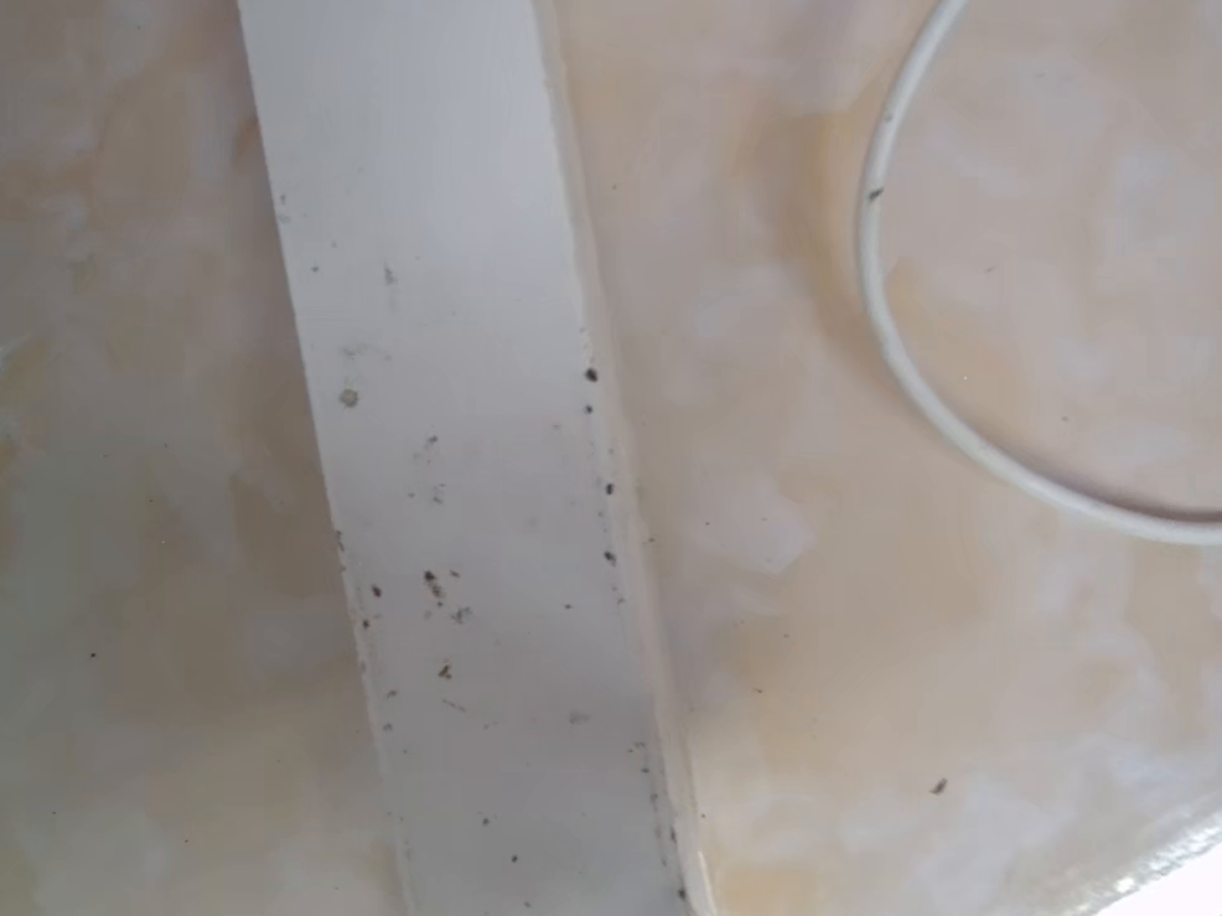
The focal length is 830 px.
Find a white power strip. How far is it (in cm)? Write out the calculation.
Pixel: (461, 400)
Endpoints: (351, 617), (645, 565)
Size in the image = sqrt((645 - 351)^2 + (617 - 565)^2) = 299 px
True size ≈ 4.4 cm
Depth = focal length * true size / size in the image = 830 * 4.4 / 299 = 12.2 cm
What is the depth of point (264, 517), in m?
0.141
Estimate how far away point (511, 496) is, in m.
0.121
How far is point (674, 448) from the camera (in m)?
0.142
